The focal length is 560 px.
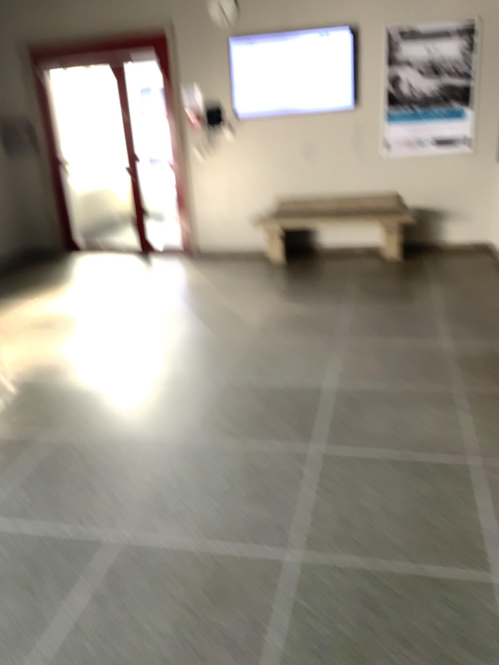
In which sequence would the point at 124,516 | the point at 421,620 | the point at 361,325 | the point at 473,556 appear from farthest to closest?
the point at 361,325 → the point at 124,516 → the point at 473,556 → the point at 421,620

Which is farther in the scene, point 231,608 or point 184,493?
point 184,493

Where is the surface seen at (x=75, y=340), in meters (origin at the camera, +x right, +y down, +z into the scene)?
(-1.35, 0.08, 4.31)

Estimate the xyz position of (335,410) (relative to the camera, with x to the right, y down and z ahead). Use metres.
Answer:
(0.45, 0.42, 2.97)

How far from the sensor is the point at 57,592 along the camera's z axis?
1927 millimetres

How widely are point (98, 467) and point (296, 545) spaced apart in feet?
3.51

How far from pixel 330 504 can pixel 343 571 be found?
1.21 feet

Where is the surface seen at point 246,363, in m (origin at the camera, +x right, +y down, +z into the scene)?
(-0.02, 0.21, 3.63)

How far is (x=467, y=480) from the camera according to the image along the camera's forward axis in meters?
2.32

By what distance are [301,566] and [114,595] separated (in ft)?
2.11

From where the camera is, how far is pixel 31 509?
238 cm

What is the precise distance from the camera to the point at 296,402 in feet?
10.1

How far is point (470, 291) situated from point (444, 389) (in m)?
1.94

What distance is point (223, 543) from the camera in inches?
82.0

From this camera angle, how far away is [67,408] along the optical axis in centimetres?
325

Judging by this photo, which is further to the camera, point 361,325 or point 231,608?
point 361,325

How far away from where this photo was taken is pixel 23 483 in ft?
8.43

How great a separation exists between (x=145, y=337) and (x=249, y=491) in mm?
2116

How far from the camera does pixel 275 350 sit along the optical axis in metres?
3.80

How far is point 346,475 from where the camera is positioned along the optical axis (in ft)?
7.95

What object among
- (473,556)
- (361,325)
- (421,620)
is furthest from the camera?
(361,325)

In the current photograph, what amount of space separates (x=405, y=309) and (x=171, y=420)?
225 cm
